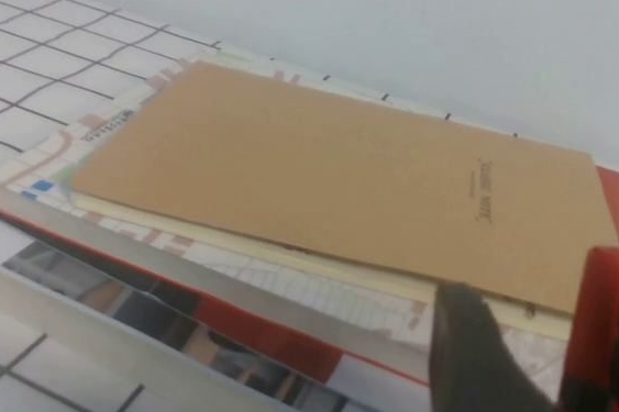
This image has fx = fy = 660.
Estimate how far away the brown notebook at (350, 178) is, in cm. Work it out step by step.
Actual size: about 20.9 cm
Edge pixels: (128, 122), (613, 245)
Size in pixels = sqrt((613 - 128)^2 + (245 - 122)^2) = 500 px
Distance = focal length * actual size / size in pixels = 660 * 20.9 / 500 = 27.6 cm
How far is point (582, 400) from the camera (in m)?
0.13
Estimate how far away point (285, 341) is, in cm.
22.9
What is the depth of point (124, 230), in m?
0.24
